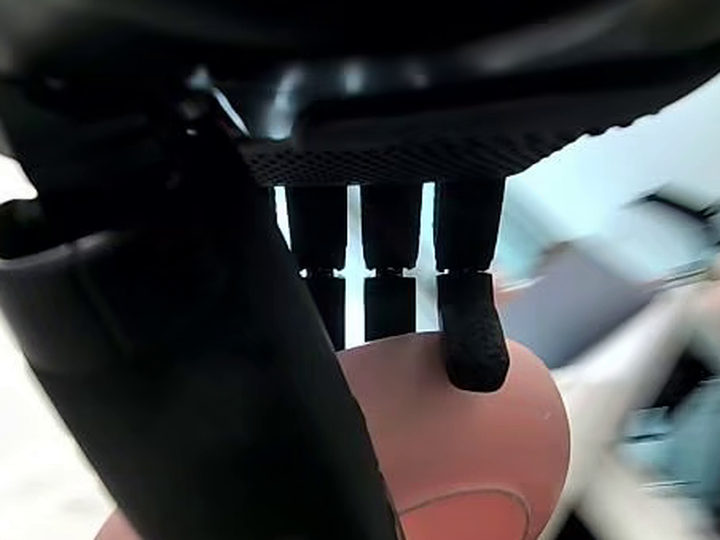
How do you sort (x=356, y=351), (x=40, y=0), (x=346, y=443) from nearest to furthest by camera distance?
(x=40, y=0) → (x=346, y=443) → (x=356, y=351)

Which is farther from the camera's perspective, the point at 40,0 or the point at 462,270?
the point at 462,270

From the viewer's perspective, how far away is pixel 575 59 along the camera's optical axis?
2.03 inches

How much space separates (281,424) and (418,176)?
0.172 feet

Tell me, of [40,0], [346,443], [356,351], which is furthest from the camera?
[356,351]

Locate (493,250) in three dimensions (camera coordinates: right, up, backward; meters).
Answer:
(0.034, 0.005, -0.125)

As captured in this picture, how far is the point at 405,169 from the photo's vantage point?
86 mm

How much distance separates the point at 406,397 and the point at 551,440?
2.09 inches

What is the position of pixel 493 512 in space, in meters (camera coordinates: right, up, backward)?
(0.038, -0.070, -0.135)

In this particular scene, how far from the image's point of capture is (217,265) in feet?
0.177

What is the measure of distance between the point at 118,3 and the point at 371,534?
0.072 m

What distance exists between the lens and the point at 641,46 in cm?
5.1

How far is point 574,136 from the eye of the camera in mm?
64

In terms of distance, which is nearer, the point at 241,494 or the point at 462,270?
the point at 241,494

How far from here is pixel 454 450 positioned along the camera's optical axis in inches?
4.65

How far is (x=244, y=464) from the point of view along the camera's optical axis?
5.9 cm

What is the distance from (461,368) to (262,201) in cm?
7.0

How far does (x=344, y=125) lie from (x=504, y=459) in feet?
0.347

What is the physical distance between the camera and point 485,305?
11.8cm

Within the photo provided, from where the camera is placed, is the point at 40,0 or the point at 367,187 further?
the point at 367,187

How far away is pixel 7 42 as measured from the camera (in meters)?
0.047

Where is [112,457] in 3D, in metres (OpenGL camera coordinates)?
(-0.031, -0.024, -0.058)
